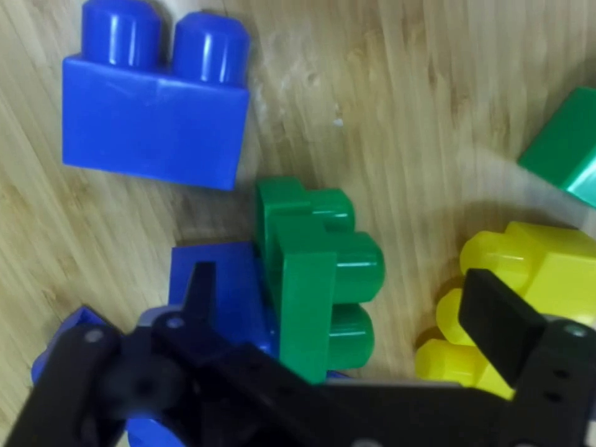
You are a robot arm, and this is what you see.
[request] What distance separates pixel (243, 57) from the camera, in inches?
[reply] 6.1 inches
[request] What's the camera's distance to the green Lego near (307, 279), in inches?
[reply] 5.8 inches
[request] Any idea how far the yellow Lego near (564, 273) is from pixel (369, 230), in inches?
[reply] 3.2 inches
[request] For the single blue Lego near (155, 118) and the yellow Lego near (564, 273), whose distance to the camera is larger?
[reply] the yellow Lego
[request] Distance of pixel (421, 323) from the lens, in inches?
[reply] 9.9 inches
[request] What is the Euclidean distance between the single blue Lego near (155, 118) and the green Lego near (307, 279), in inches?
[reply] 2.9 inches
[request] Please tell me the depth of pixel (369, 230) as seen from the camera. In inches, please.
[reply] 8.8 inches
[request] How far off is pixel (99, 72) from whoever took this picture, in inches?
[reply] 5.7 inches
